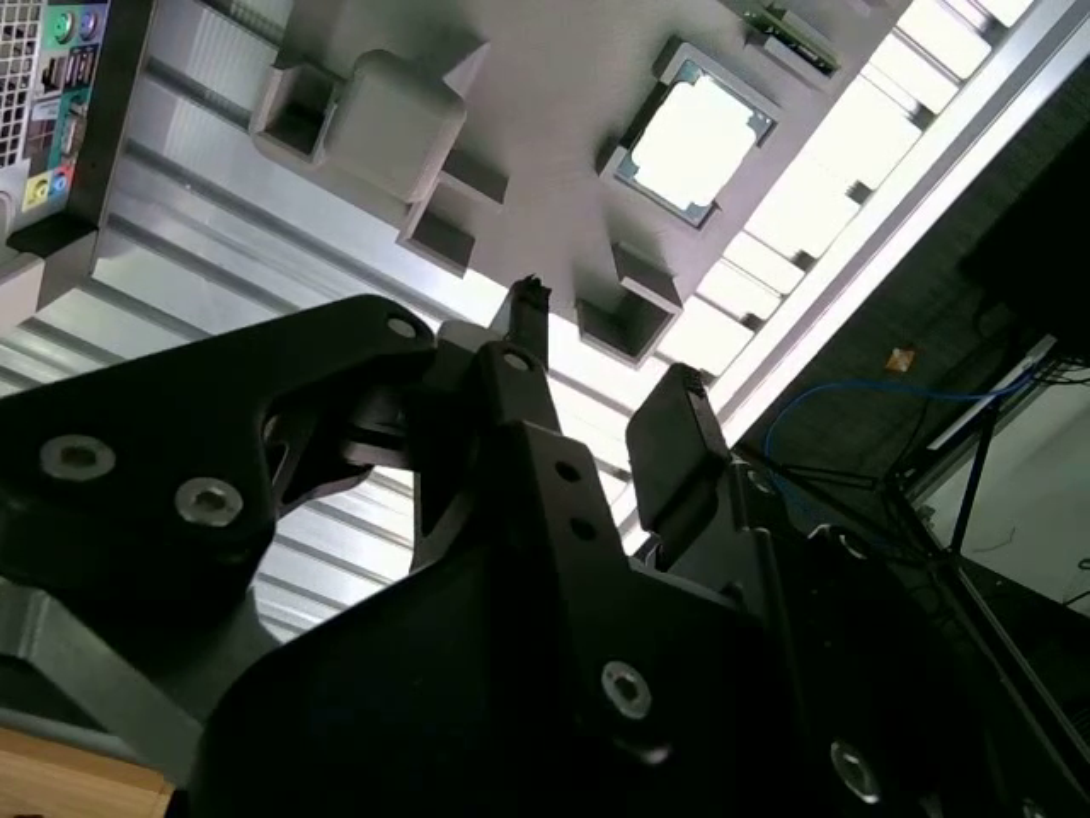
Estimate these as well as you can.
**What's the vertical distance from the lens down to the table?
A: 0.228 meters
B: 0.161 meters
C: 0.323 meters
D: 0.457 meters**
C

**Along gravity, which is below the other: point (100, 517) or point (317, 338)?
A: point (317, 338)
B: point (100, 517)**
A

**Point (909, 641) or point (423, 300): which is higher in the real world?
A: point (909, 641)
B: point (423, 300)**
A

